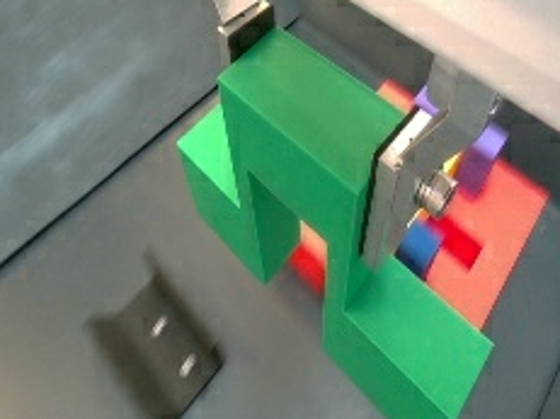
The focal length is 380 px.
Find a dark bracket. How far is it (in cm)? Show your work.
Pixel: (158, 342)
Endpoints: (126, 305), (195, 401)
Size in the image = sqrt((195 - 126)^2 + (401 - 305)^2) = 118 px
True size: about 12.1 cm
Depth = focal length * true size / size in the image = 380 * 12.1 / 118 = 39.0 cm
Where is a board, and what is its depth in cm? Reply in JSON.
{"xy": [510, 231], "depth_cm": 42.2}
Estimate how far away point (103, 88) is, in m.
0.509
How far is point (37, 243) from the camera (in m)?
0.477
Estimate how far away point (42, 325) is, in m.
0.432
